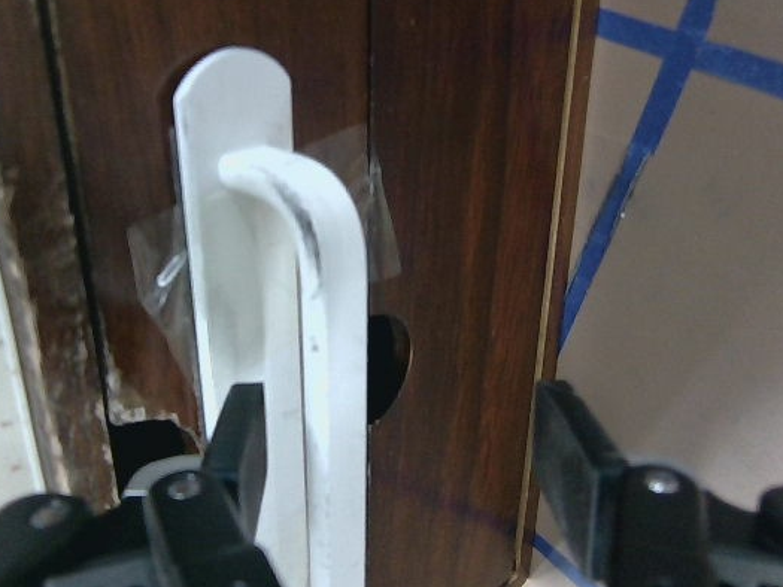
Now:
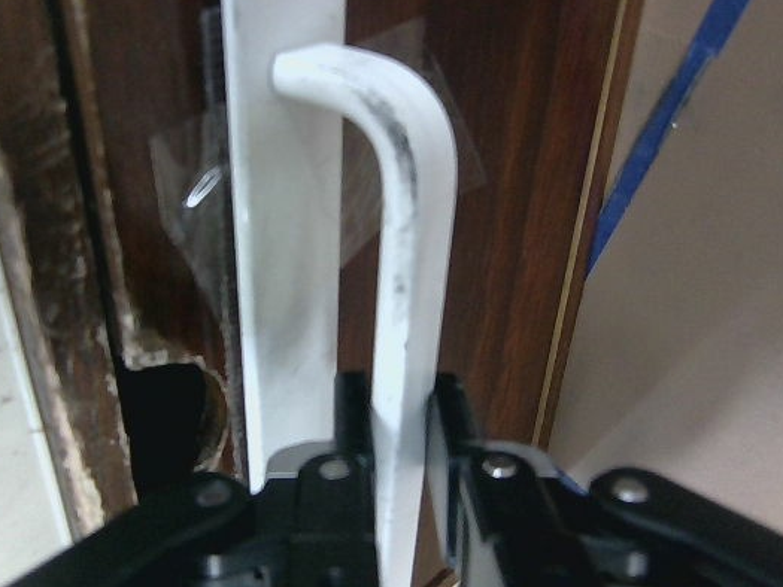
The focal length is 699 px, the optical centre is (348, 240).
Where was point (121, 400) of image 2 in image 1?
[115, 466]
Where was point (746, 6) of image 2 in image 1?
[673, 111]
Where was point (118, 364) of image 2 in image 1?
[113, 435]
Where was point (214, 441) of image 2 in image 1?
hidden
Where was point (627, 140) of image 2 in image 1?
[583, 229]
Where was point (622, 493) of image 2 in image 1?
on the gripper
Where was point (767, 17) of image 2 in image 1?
[691, 120]
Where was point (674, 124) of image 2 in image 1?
[622, 214]
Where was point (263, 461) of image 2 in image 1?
hidden
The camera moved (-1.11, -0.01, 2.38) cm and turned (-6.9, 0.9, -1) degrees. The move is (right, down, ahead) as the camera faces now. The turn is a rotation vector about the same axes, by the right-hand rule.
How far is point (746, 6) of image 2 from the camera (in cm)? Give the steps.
Match in image 1: (673, 111)
Lens distortion: small
With the camera's turn undone = (673, 111) rotated by (6.9, -0.9, 1) degrees = (672, 29)
Disparity in x = 672 - 746 = -74 px
Pixels from centre = 672 - 348 = 324 px
Depth = (focal length · move right - pixels from centre · move ahead) / disparity = (699 · (-1.11) - 324 · 2.38) / (-74) = (-775.89 - 771.12) / (-74) = -1547.01 / (-74) = 20.9 cm
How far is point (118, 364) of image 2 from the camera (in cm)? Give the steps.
Match in image 1: (113, 435)
Lens distortion: small
With the camera's turn undone = (113, 435) rotated by (6.9, -0.9, 1) degrees = (104, 344)
Disparity in y = 344 - 364 = -20 px
Pixels from centre = 344 - 240 = 104 px
Depth = (focal length · move down - pixels from centre · move ahead) / disparity = (699 · (-0.01) - 104 · 2.38) / (-20) = (-6.99 - 247.52) / (-20) = -254.51 / (-20) = 12.7 cm
